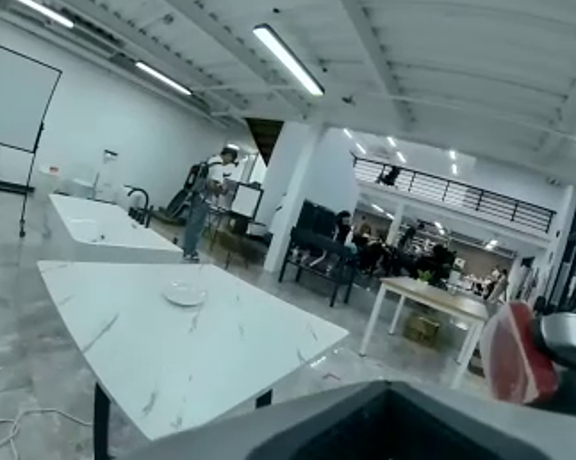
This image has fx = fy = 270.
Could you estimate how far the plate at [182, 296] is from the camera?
Looks like 0.83 metres.
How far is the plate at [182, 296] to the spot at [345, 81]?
~3.65 metres
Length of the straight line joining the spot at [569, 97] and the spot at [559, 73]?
approx 0.25 metres
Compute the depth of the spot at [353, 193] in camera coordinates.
Maybe 5.68 metres.
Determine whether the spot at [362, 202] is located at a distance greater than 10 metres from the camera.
Nope.
